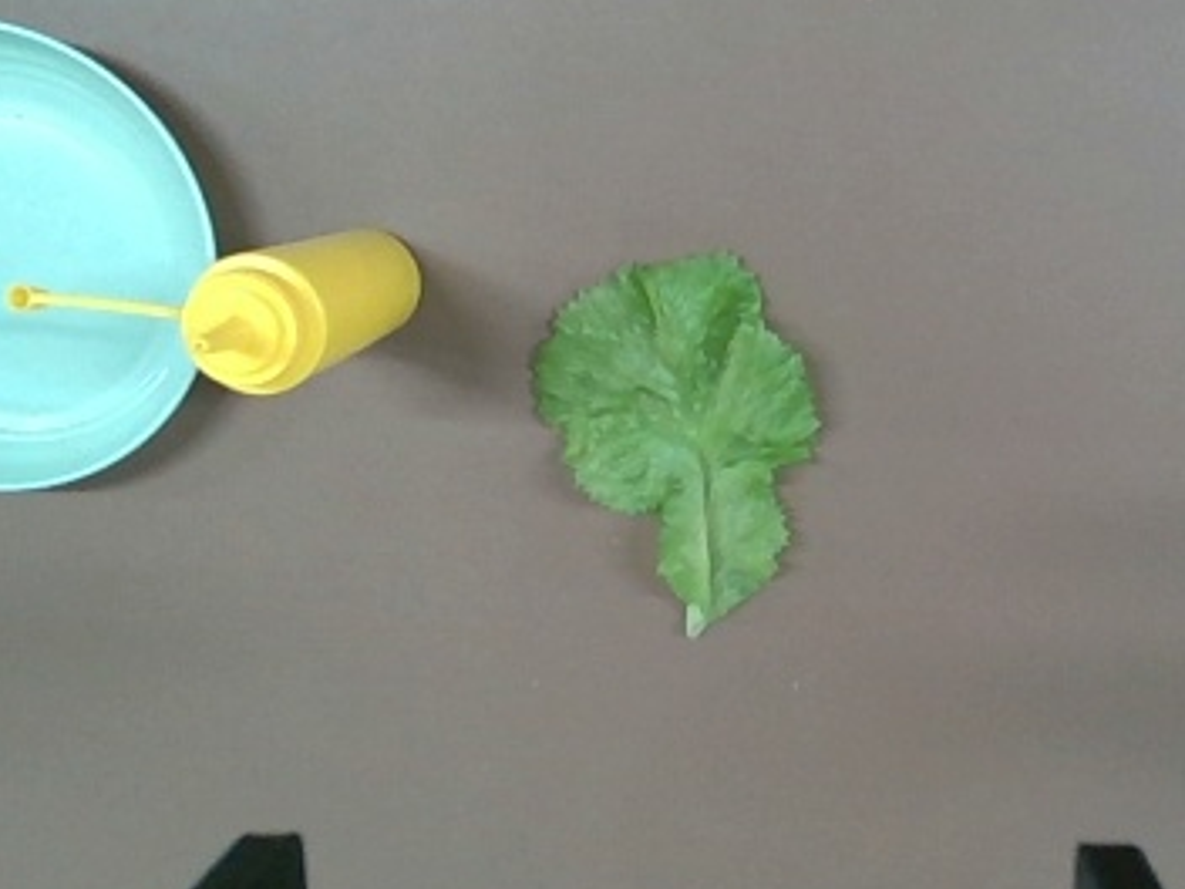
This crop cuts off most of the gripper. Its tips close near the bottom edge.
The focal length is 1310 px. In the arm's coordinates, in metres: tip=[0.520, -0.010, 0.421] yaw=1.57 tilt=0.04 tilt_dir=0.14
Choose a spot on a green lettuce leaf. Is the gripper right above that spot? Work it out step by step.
Green lettuce leaf: at (681, 402)
Spot straight below the gripper: (749, 387)
Offset right in the picture ≈ -0.030 m
Offset up in the picture ≈ -0.006 m
Picture right, in the arm's axes = (cos(yaw), sin(yaw)) = (cos(1.57), sin(1.57)) = (0.001, 1.000)
Picture up, in the arm's axes = (-sin(yaw), cos(yaw)) = (-1.000, 0.001)
Move = offset right · picture right + offset up · picture up = -0.030 · (0.001, 1.000) + (-0.006) · (-1.000, 0.001) = (0.006, -0.030) m
Goal = tip + move = (0.520, -0.010) + (0.006, -0.030) = (0.526, -0.040) m
Length of the move = √(0.006² + (-0.030)²) = 0.031 m
Lined up (within 0.02 m)? 0.031 ≥ 0.02, so no
